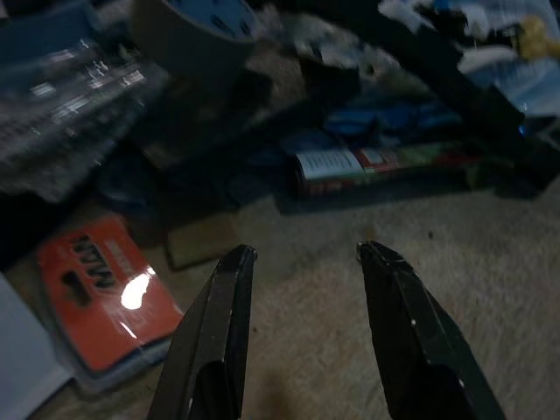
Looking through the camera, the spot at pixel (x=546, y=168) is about 23.1 cm away.
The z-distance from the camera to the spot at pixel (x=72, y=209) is 20.5 cm.
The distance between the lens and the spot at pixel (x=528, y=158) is 23.3 cm.
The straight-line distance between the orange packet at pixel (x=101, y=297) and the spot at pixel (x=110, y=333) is 2.0 cm.
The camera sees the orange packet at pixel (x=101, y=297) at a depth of 16.5 cm.
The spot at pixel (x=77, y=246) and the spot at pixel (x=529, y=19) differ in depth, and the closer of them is the spot at pixel (x=77, y=246).
